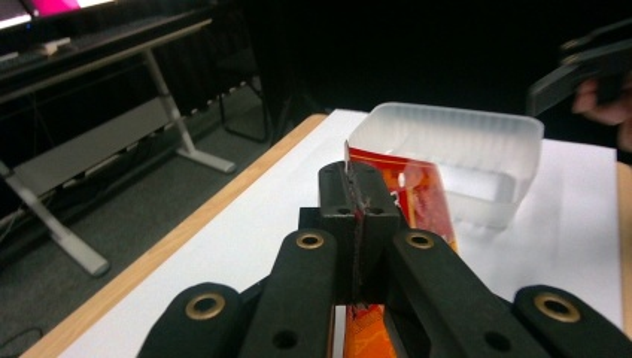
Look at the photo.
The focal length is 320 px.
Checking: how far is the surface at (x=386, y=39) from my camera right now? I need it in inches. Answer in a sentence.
The surface at (x=386, y=39) sits 42.6 in from the camera.
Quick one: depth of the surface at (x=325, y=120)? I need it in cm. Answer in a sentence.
Relative to the camera, the surface at (x=325, y=120) sits at a depth of 71.9 cm.
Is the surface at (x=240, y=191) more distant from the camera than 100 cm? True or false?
false
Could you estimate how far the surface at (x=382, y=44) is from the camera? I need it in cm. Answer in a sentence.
Looking through the camera, the surface at (x=382, y=44) is about 110.5 cm away.
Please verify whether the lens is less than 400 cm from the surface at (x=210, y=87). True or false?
true
